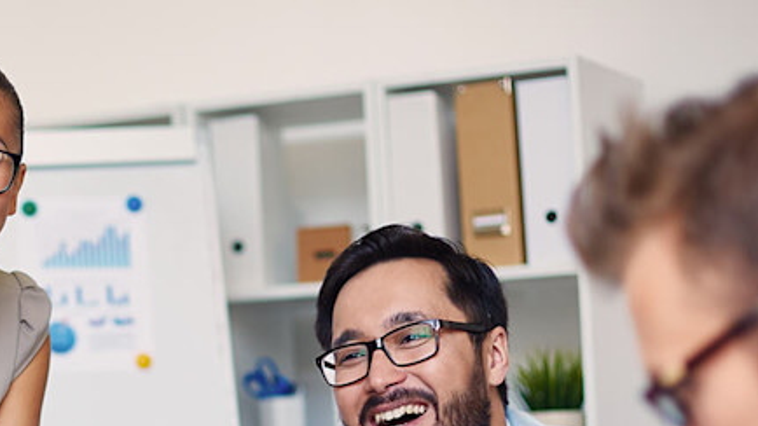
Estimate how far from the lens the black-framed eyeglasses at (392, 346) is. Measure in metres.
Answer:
2.273 metres
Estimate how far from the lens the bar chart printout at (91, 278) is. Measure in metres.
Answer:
3.464 metres
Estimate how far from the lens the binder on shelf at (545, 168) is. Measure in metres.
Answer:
3.354 metres
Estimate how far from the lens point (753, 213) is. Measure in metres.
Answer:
1.427 metres
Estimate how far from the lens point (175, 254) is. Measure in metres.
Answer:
3.462 metres
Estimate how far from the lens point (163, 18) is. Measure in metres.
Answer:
3.898 metres
